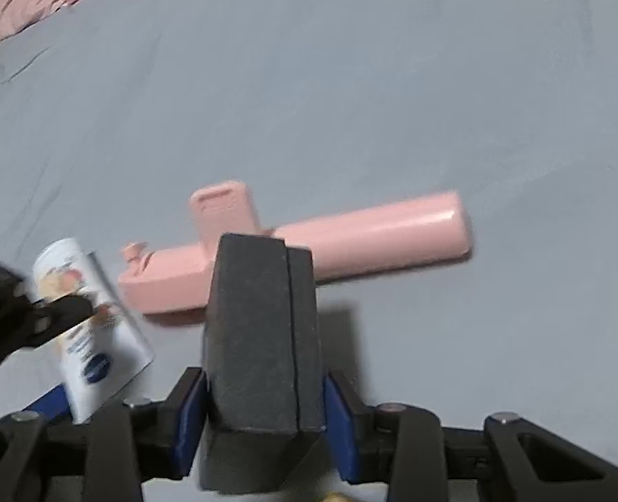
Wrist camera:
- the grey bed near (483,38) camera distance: 12.1 in
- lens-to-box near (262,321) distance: 5.5 in
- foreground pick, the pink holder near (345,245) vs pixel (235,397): pixel (235,397)
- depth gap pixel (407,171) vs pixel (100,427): 7.3 in
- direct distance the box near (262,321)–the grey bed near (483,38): 10.4 in
